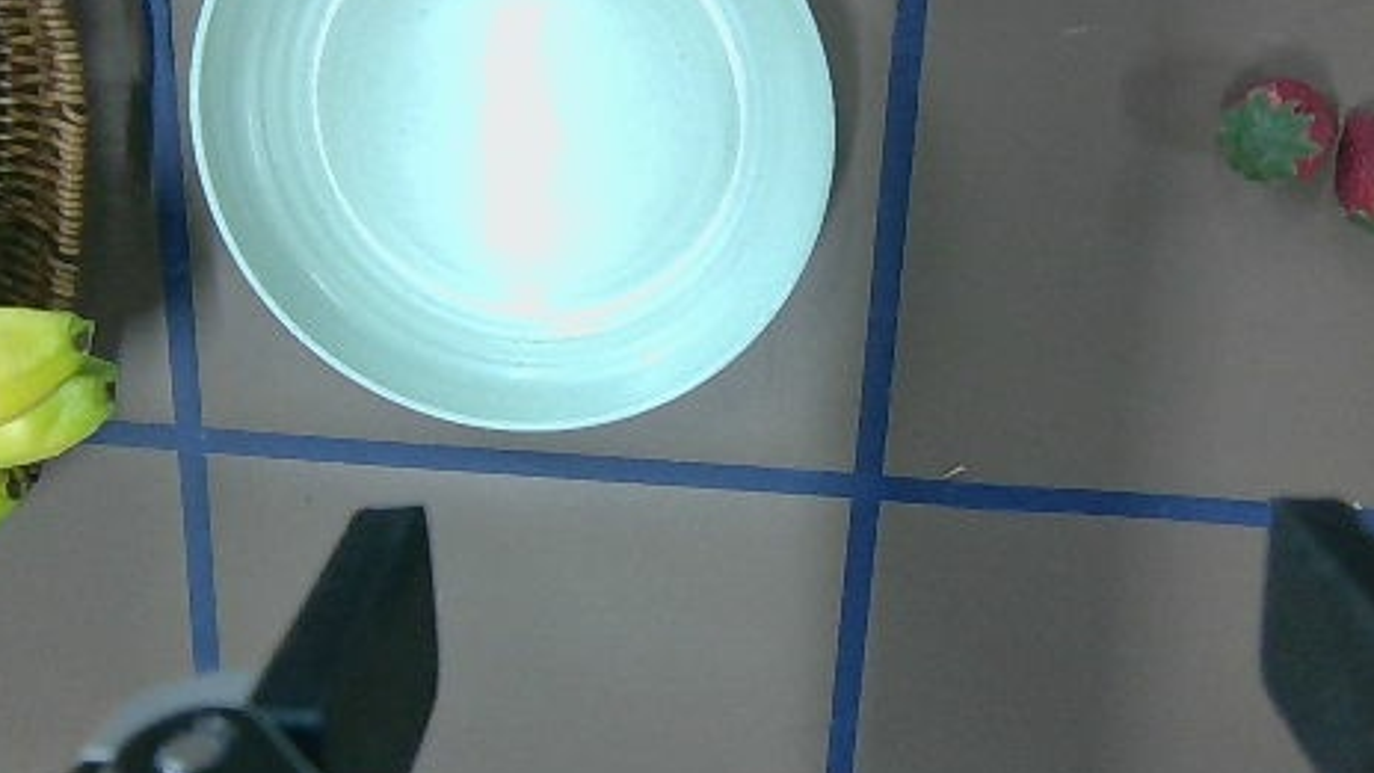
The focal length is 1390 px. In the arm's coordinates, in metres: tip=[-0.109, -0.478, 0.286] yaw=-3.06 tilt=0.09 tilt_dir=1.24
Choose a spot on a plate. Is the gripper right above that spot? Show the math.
Plate: at (516, 102)
Where the gripper would land: (835, 58)
Error right in the image ≈ -0.099 m
Error up in the image ≈ -0.012 m
Image right, in the arm's axes = (cos(yaw), sin(yaw)) = (cos(-3.06), sin(-3.06)) = (-0.997, -0.082)
Image up, in the arm's axes = (-sin(yaw), cos(yaw)) = (0.082, -0.997)
Move = error right × image right + error up × image up = -0.099 × (-0.997, -0.082) + (-0.012) × (0.082, -0.997) = (0.098, 0.020) m
Target = tip + move = (-0.109, -0.478) + (0.098, 0.020) = (-0.011, -0.458) m
Length of the move = √(0.098² + 0.020²) = 0.100 m
Lined up (within 0.02 m)? 0.100 ≥ 0.02, so no
